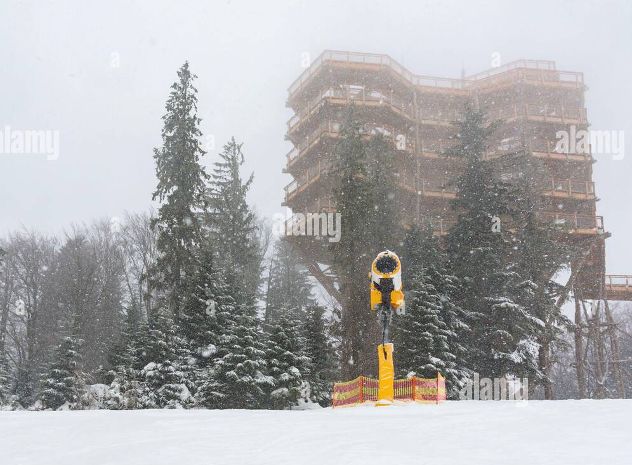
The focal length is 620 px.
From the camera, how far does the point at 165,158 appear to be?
108ft

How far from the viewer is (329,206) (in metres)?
32.5

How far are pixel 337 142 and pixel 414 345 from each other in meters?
10.7

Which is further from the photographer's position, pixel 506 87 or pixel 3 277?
pixel 3 277

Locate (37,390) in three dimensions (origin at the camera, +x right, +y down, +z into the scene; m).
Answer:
(-15.64, 8.86, 34.28)

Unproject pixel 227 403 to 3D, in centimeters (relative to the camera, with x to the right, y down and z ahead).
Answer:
(-358, 690, 2479)

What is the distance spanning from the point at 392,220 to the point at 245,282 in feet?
40.1

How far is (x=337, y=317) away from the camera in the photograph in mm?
29019

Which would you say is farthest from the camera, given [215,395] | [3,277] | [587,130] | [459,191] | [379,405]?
[3,277]

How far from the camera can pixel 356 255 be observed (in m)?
27.2

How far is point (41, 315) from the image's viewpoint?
1729 inches

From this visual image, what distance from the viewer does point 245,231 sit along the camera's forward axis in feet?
129

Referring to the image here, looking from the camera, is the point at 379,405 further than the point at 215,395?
No

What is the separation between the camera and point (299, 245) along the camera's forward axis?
35.4 metres

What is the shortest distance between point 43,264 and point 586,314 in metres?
38.5

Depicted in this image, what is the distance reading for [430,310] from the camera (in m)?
25.0

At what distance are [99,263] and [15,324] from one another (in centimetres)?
927

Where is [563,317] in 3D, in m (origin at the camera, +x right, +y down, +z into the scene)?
(11.07, 3.80, 27.77)

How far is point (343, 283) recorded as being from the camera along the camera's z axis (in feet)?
91.3

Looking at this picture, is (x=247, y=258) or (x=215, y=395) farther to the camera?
(x=247, y=258)

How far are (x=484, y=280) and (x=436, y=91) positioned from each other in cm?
1688

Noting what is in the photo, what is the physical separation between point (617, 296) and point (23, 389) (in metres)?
35.9

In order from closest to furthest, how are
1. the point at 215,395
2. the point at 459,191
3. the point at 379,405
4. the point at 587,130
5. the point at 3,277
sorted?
the point at 379,405
the point at 215,395
the point at 459,191
the point at 587,130
the point at 3,277
